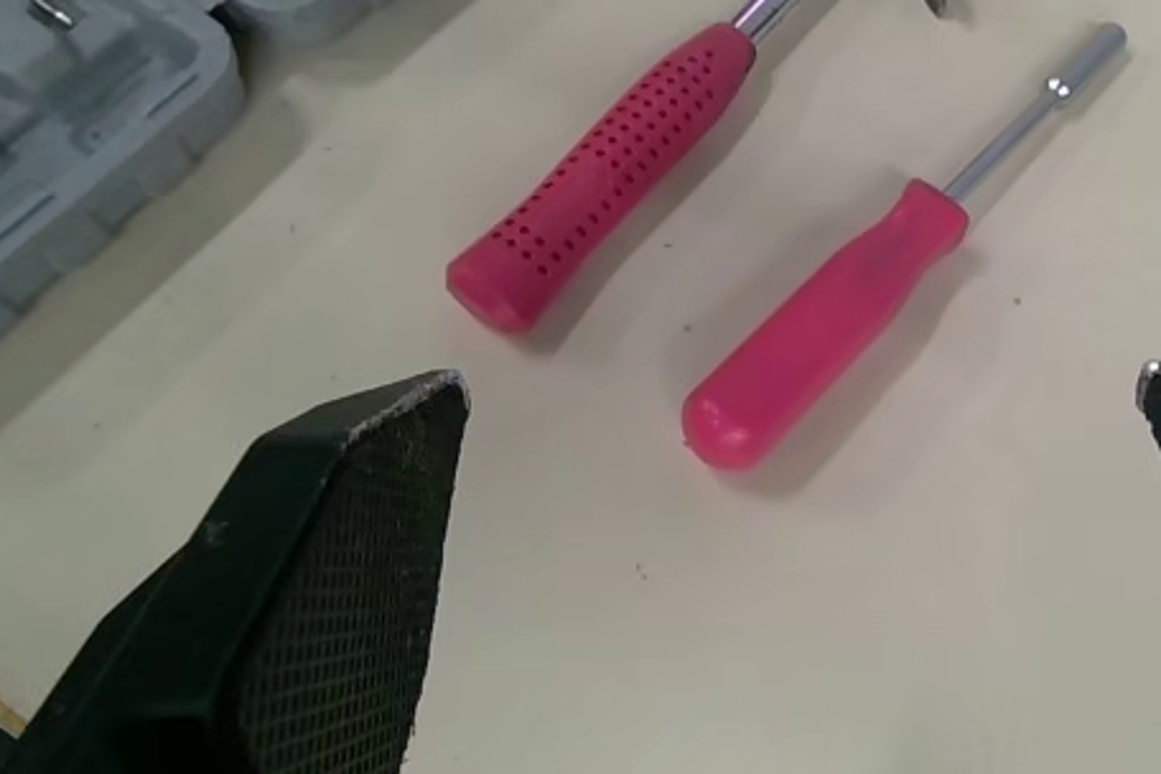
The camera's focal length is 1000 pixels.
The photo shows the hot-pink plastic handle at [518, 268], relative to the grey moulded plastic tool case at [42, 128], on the right.
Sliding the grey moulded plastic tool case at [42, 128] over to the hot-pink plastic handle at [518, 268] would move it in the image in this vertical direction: down.
